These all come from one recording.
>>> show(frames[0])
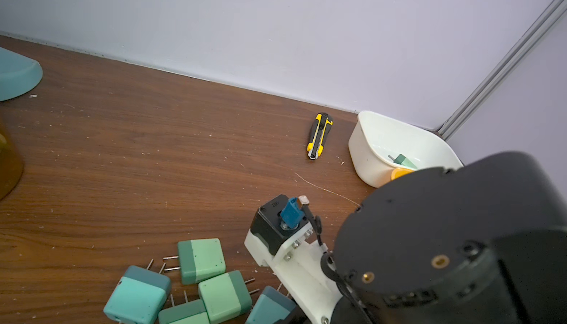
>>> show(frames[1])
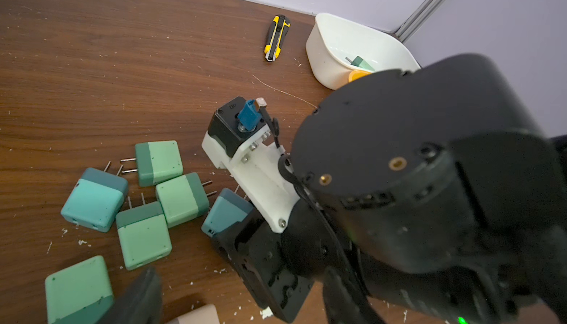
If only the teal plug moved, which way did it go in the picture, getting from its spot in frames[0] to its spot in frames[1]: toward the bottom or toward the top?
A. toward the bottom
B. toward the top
B. toward the top
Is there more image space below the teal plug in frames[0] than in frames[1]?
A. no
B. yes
A. no
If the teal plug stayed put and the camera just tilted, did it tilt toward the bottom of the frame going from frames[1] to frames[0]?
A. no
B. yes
A. no
